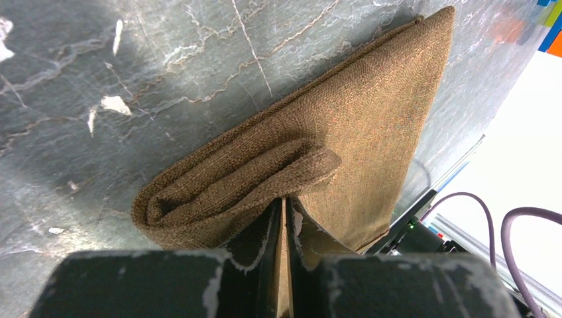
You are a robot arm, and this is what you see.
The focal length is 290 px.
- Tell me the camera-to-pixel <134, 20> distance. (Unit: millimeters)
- 67 millimeters
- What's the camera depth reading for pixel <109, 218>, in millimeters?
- 93 millimeters
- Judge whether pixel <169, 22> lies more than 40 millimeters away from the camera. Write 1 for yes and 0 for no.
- 1
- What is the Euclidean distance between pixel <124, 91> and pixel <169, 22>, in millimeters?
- 21 millimeters
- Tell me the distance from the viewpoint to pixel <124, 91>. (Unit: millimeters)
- 74 millimeters
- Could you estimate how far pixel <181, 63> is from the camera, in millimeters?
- 80 millimeters
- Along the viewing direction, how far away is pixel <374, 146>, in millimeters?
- 184 millimeters
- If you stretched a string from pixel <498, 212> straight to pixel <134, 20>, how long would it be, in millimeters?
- 815 millimeters
